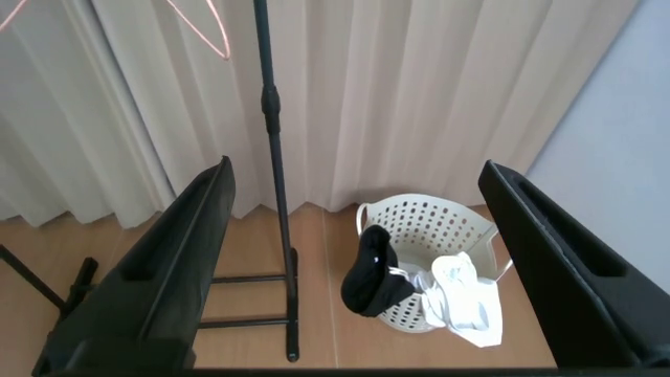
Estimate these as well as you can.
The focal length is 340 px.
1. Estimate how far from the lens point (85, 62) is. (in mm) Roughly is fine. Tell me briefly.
The camera depth at point (85, 62) is 938 millimeters.
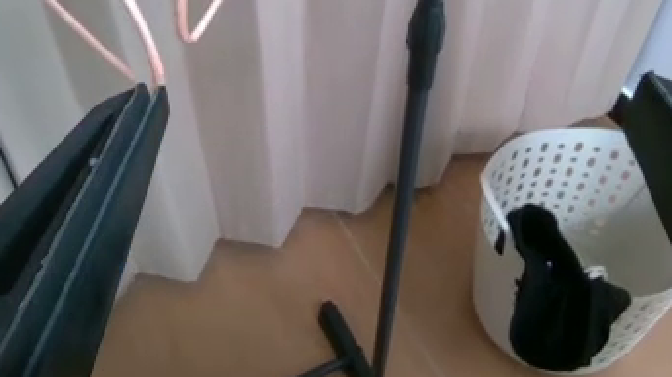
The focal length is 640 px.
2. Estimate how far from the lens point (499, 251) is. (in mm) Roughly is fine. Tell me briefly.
The camera depth at point (499, 251) is 1070 millimeters.
